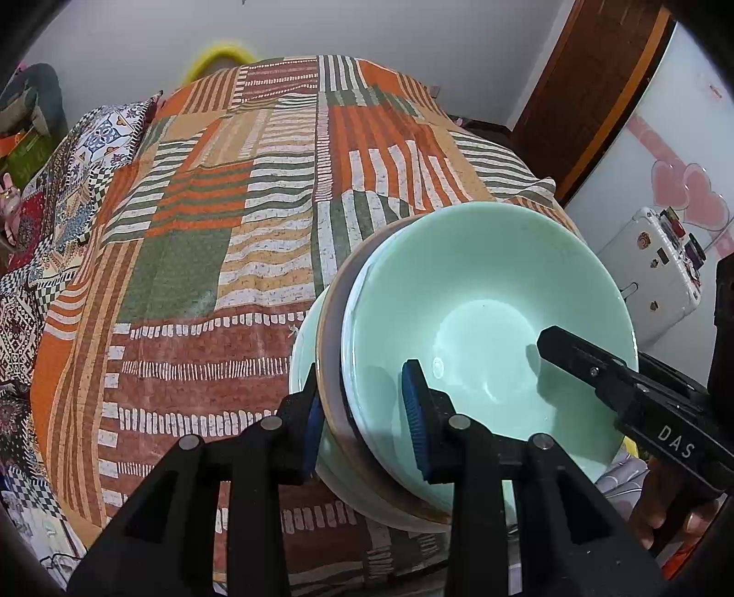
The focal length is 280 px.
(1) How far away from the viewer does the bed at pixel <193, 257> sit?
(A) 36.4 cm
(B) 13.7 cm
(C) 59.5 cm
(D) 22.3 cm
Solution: D
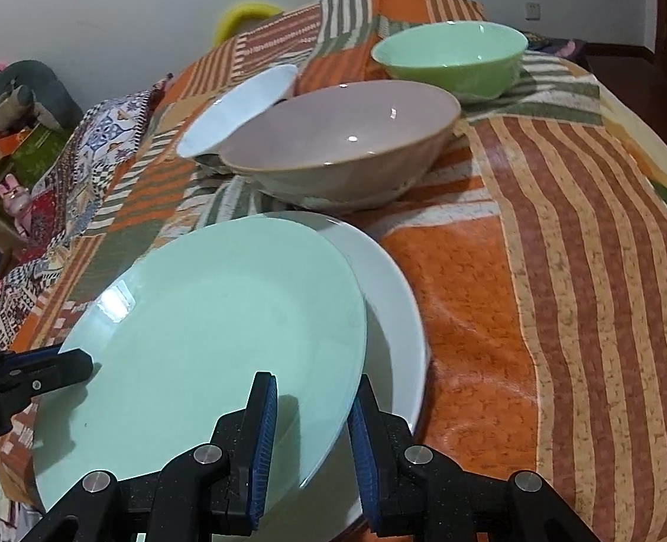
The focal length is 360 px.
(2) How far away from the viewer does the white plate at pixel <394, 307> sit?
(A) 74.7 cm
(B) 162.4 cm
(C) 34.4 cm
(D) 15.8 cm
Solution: D
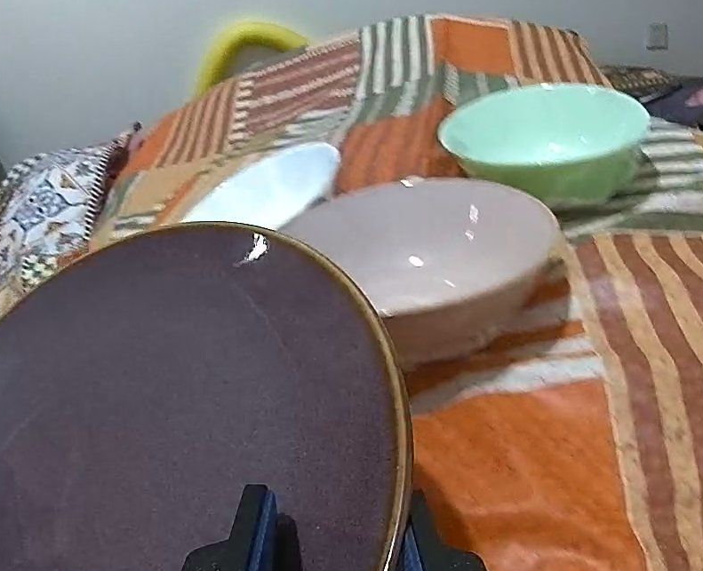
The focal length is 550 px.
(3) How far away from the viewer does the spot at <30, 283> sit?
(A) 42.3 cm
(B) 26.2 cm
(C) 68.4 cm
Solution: C
